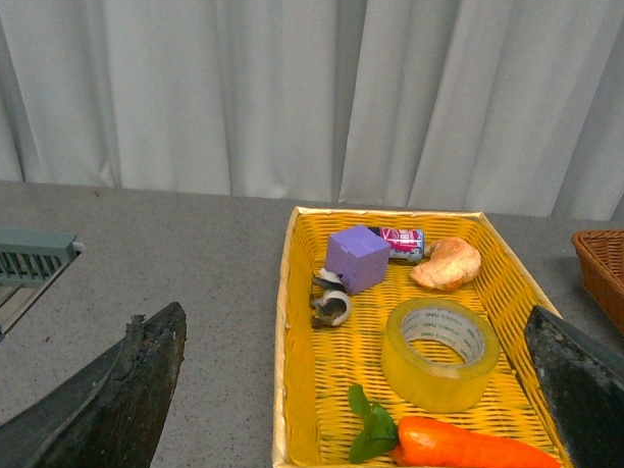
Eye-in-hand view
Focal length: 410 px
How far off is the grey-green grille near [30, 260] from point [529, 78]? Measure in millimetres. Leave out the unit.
811

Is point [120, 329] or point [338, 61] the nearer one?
point [120, 329]

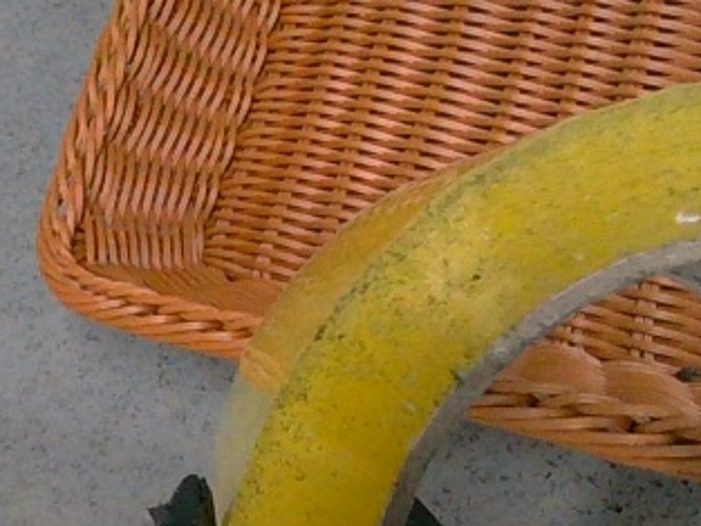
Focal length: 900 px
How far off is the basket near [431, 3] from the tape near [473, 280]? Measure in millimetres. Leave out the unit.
292

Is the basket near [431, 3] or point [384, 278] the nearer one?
point [384, 278]

